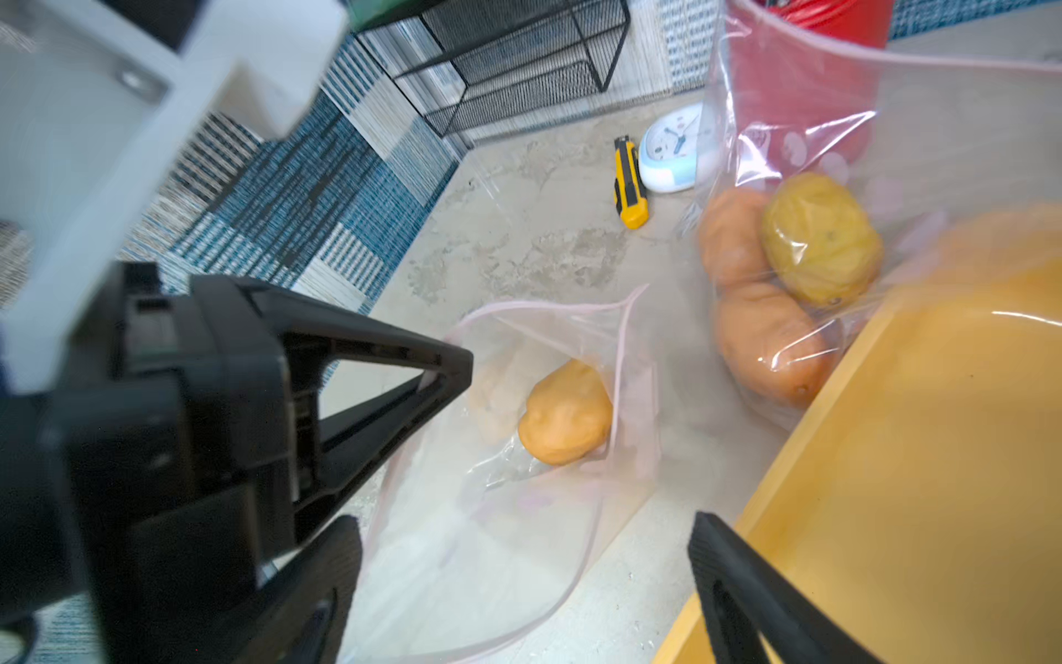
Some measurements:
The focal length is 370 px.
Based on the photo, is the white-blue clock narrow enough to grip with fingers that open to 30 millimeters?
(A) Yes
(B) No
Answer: (B) No
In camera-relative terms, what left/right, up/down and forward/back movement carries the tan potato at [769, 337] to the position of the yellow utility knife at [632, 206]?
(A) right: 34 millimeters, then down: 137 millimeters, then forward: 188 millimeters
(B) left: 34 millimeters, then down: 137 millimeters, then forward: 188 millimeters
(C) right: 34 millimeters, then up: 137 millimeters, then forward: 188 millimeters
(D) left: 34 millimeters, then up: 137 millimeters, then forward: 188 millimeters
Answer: (D) left: 34 millimeters, then up: 137 millimeters, then forward: 188 millimeters
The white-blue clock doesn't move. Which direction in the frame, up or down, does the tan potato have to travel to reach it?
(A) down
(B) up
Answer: (B) up
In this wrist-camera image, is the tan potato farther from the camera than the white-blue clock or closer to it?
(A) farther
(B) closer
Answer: (B) closer
